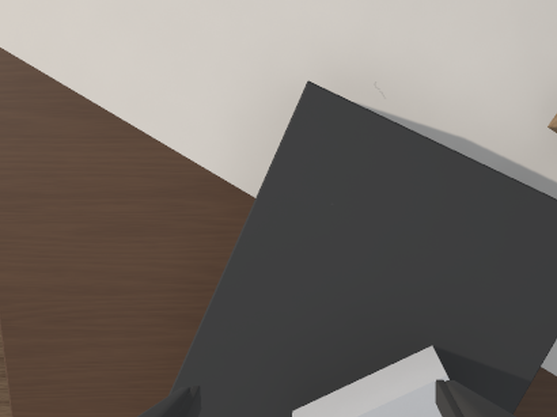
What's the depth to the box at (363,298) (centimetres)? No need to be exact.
23
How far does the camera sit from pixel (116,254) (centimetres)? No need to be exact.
27
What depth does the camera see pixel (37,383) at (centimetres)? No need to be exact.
29
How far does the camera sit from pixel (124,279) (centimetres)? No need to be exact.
27
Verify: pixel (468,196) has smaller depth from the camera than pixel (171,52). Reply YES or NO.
YES.
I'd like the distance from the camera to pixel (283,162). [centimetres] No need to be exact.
22
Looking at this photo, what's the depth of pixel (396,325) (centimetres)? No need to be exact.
23
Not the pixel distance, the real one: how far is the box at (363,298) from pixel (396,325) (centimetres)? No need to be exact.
2
